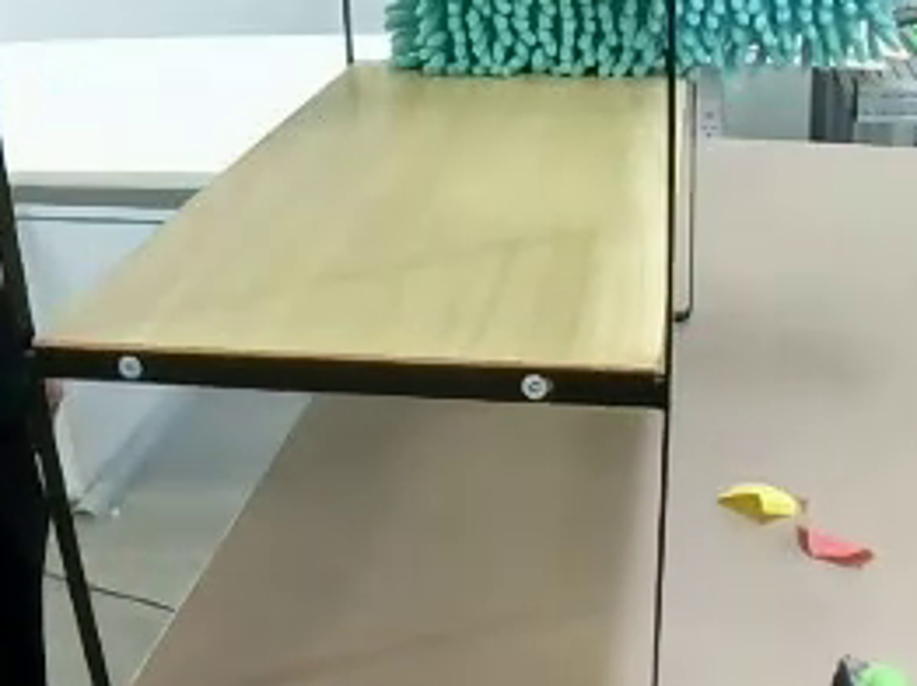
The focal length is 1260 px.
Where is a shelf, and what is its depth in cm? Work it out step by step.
Location: (418, 215)
Edges: (173, 215), (666, 229)
Size in the image = √((666 − 173)² + (229 − 215)²) = 493 px
True size ≈ 18.9 cm
Distance from the camera = focal length × true size ÷ size in the image = 1260 × 18.9 ÷ 493 = 48.3 cm
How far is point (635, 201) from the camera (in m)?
0.478
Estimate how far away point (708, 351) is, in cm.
71.5
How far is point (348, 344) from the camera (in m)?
0.378
